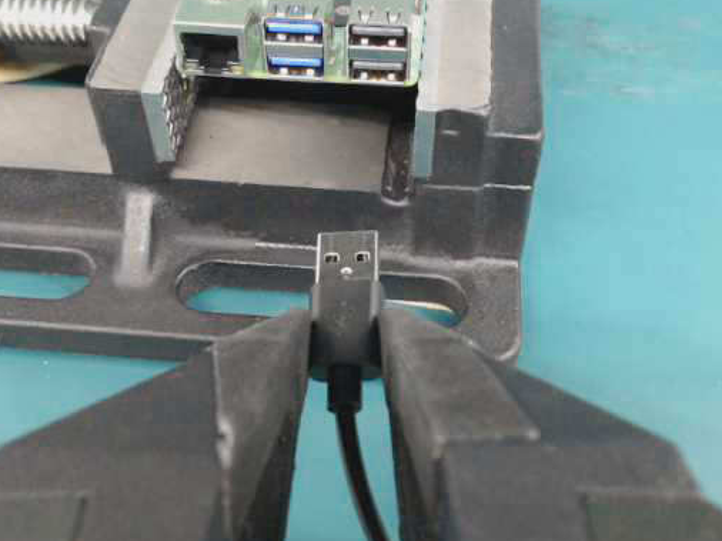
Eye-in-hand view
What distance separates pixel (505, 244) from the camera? Roughly 235mm
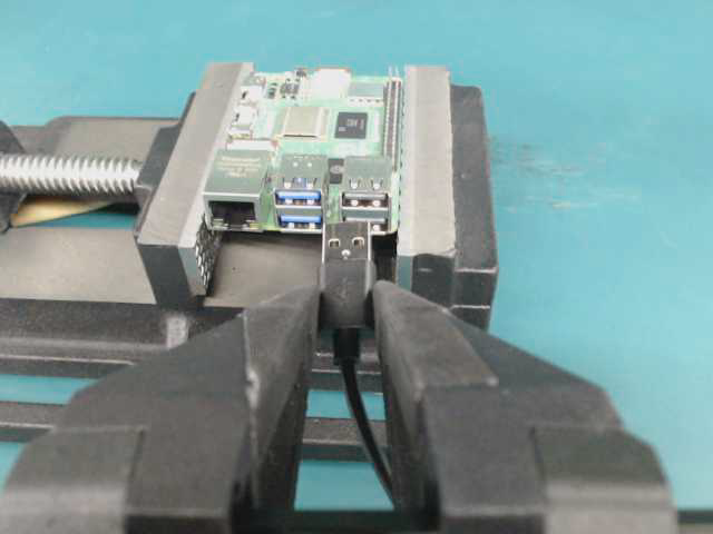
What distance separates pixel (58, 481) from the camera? Roughly 68mm
